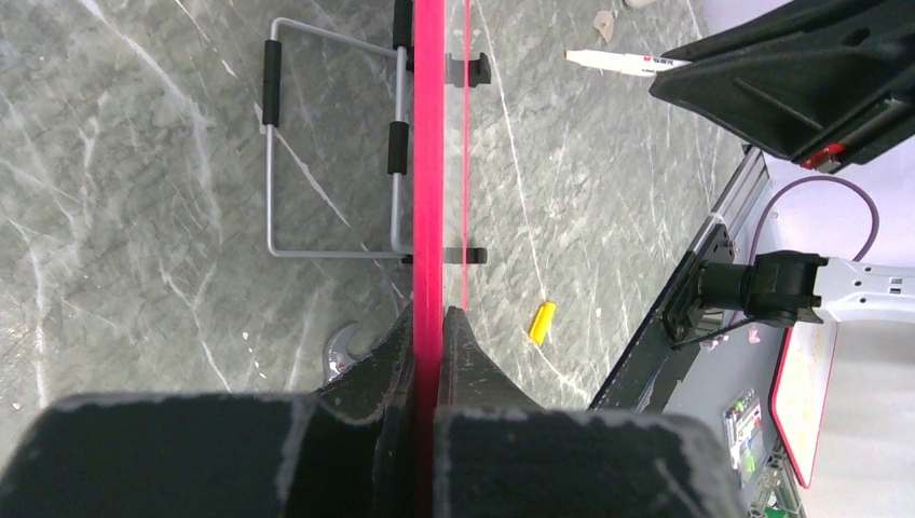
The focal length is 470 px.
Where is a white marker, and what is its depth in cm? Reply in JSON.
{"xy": [627, 64], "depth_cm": 23.4}
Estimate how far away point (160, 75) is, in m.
0.264
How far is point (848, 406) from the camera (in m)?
1.218
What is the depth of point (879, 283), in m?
0.474
